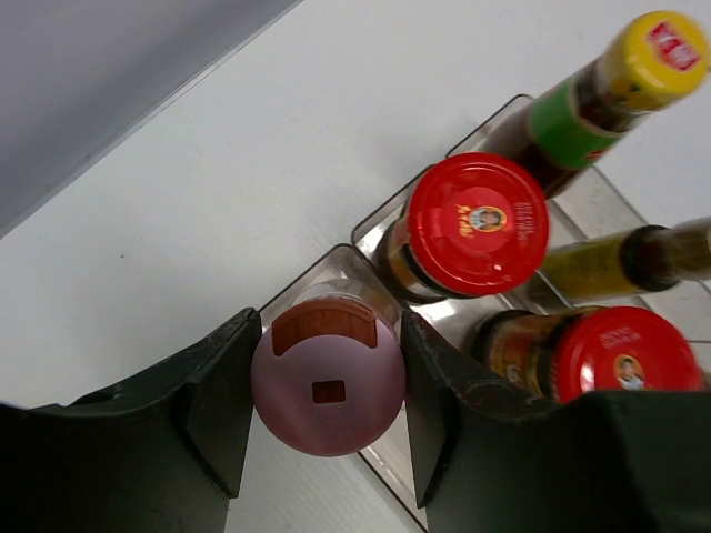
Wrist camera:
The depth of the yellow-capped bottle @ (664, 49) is 6 inches.
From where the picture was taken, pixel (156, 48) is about 13 inches away.
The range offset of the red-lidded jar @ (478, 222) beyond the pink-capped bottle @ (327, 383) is 3 inches.
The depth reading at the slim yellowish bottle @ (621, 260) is 9 inches.
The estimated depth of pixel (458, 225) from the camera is 8 inches.
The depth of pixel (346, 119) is 13 inches.
